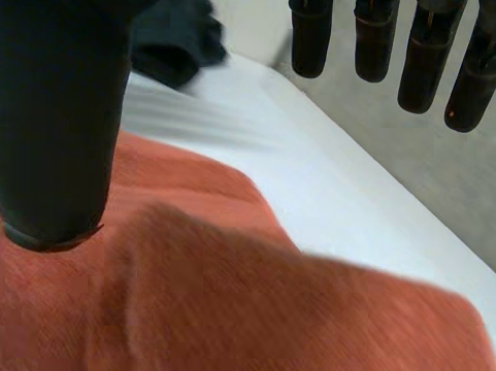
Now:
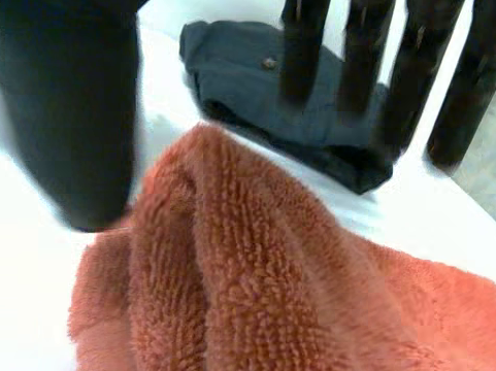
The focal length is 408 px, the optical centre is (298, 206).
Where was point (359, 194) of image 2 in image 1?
[176, 88]
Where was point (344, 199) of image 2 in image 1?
[163, 95]
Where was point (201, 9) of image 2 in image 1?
out of view
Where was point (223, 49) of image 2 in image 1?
out of view
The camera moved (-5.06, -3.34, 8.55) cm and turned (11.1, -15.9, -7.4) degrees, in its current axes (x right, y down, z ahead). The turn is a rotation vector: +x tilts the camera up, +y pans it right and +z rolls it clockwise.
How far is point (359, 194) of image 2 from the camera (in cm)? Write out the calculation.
Same point in image 1: (176, 88)
Lens distortion: small
Without the rotation = (176, 88) rotated by (-11.1, 15.9, 7.4) degrees = (305, 167)
Parallax in x = 305 − 359 = -54 px
Pixels from centre = 305 − 298 = 7 px
Depth = (focal length × move right − pixels from centre × move ahead) / parallax = (408 × (-5.06) − 7 × 8.55) / (-54) = (-2064.48 − 59.85) / (-54) = -2124.33 / (-54) = 39.3 cm
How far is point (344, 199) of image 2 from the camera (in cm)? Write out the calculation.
Same point in image 1: (163, 95)
Lens distortion: small
Without the rotation = (163, 95) rotated by (-11.1, 15.9, 7.4) degrees = (292, 172)
Parallax in x = 292 − 344 = -52 px
Pixels from centre = 292 − 298 = -6 px
Depth = (focal length × move right − pixels from centre × move ahead) / parallax = (408 × (-5.06) − (-6) × 8.55) / (-52) = (-2064.48 − (-51.3)) / (-52) = -2013.18 / (-52) = 38.7 cm
